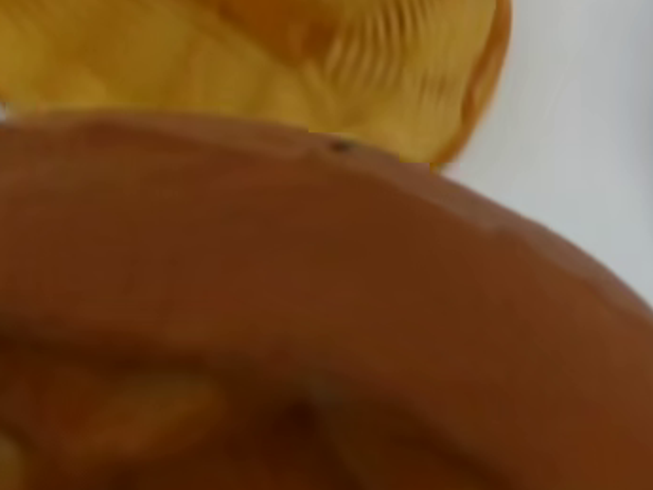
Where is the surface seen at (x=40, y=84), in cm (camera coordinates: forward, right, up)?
(27.1, -6.6, 3.7)

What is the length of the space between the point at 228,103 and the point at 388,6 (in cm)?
4.2

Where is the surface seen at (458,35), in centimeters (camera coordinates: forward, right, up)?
(26.9, 3.1, 4.9)

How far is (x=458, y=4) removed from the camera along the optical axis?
267mm

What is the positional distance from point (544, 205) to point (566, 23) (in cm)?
4.4

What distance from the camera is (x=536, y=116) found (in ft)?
0.91

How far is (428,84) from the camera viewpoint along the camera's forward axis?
267 millimetres

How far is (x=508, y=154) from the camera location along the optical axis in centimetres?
27.7

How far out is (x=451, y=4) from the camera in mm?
266

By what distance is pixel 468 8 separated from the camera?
0.882ft

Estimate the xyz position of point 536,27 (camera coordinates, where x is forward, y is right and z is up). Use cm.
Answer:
(27.8, 5.1, 5.2)

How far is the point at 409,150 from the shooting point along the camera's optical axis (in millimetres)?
269

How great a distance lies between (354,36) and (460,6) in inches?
1.10

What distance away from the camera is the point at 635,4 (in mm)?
275

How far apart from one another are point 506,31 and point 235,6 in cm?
6.5

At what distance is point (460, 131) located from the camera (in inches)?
10.76

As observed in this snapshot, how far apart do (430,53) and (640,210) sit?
6.2 centimetres

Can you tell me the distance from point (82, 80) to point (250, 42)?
0.134 feet
